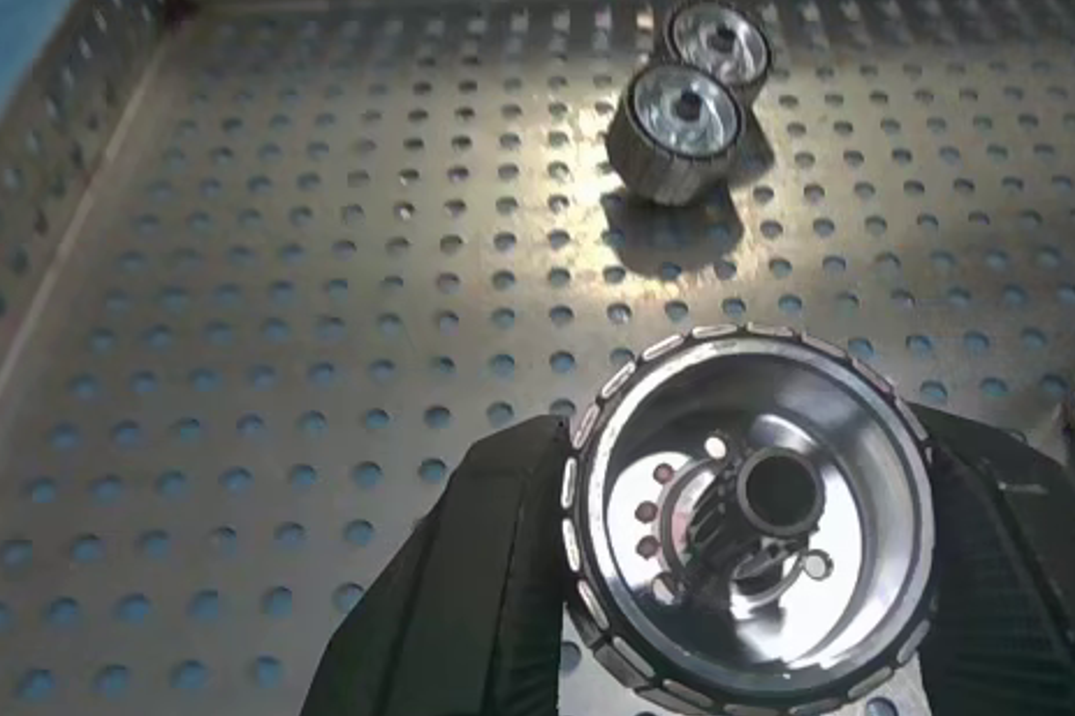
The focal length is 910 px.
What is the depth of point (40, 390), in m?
0.210
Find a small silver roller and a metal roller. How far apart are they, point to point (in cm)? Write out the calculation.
Small silver roller: at (710, 35), depth ≈ 25.4 cm
Metal roller: at (675, 133), depth ≈ 24.2 cm
Offset across the image ≈ 3.2 cm
Depth offset = 25.4 - 24.2 = 1.2 cm
Distance = sqrt(offset across the image^2 + depth offset^2) = sqrt(3.2^2 + 1.2^2) = 3.4 cm
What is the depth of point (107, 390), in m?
0.210
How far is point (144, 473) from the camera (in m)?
0.196
